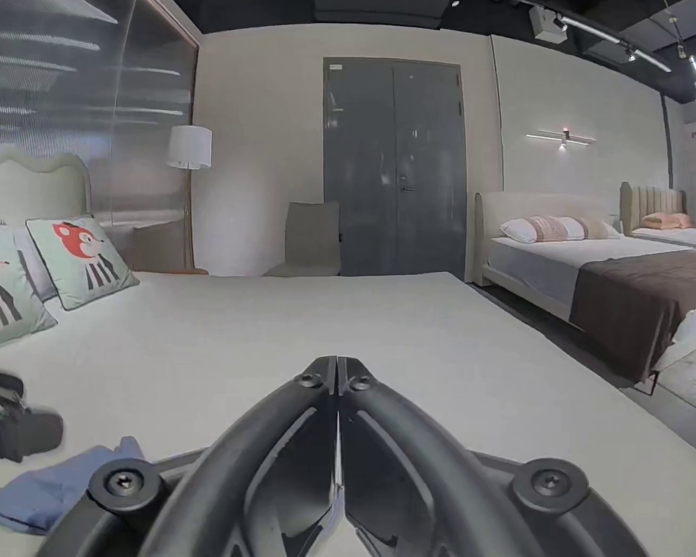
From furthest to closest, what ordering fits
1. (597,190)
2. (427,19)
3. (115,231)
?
(597,190), (427,19), (115,231)

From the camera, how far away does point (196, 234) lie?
2789mm

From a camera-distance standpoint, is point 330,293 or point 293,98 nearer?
point 330,293

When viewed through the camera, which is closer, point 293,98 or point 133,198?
point 133,198

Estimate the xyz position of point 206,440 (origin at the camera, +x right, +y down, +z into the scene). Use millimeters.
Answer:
(-210, 255, 395)

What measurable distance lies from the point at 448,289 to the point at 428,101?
2.381m

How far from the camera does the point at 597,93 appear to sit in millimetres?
2585

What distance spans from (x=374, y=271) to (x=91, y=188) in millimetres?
2527

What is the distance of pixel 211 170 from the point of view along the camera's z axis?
8.765 ft

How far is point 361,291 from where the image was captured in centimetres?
118.0

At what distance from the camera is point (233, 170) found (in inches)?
105.90

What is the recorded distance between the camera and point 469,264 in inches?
121.10

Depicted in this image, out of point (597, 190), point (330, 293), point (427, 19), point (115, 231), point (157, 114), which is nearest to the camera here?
point (330, 293)

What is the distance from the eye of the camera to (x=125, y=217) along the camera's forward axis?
69.55 inches

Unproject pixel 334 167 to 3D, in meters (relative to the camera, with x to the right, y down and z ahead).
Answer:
(-0.126, -1.060, 2.765)

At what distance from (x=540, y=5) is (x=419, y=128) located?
6.079 ft

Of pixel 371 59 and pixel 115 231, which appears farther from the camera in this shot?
pixel 371 59

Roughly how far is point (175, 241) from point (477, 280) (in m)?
3.003

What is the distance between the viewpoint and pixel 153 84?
1822mm

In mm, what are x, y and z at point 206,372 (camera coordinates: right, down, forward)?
(-294, 207, 584)

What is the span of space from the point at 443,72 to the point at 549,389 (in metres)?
3.185

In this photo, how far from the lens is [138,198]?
190.7 centimetres

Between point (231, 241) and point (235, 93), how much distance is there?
59.75 inches
